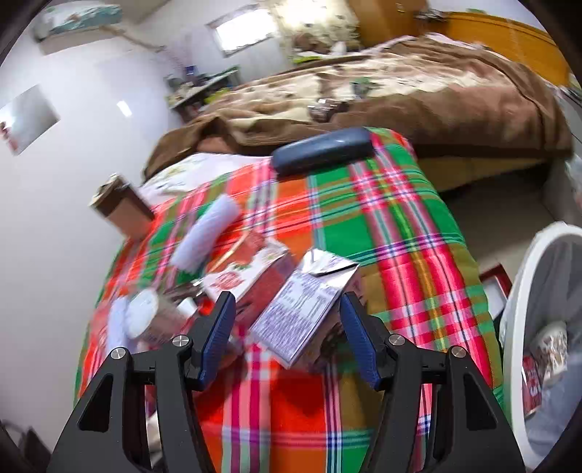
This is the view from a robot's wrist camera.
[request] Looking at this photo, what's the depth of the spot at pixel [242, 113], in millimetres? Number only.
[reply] 779
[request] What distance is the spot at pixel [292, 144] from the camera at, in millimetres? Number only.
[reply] 302
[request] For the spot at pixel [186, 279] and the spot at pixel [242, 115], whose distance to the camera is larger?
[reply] spot at pixel [242, 115]
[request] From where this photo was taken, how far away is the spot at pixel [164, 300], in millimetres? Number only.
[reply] 170
